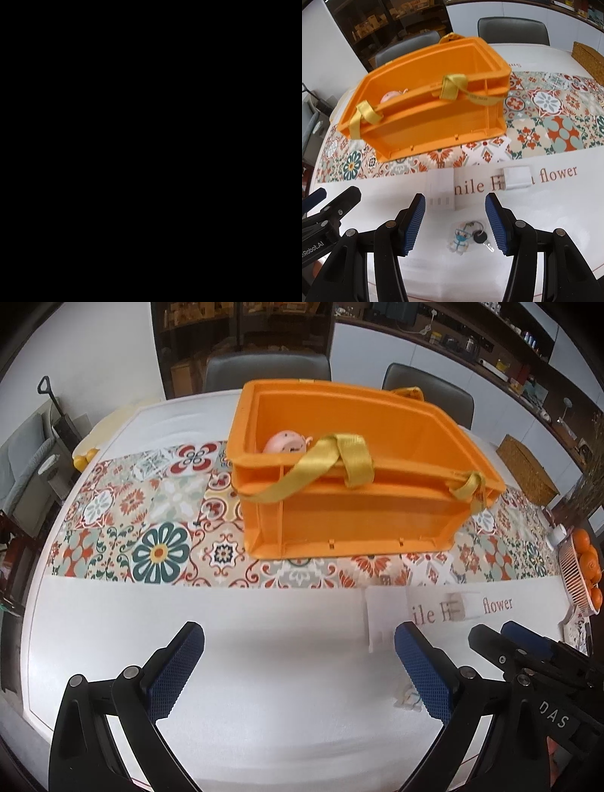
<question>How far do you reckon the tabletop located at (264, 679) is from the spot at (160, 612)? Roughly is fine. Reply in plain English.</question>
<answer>roughly 140 mm</answer>
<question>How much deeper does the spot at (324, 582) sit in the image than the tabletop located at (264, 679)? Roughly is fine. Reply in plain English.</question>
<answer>Looks like 55 mm.</answer>
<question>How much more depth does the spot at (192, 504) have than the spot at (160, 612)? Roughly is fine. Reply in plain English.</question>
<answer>By about 77 mm.</answer>
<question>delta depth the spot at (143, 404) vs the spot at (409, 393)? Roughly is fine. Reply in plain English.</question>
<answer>The spot at (143, 404) is farther by 769 mm.</answer>
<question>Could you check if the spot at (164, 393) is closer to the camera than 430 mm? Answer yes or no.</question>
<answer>No</answer>
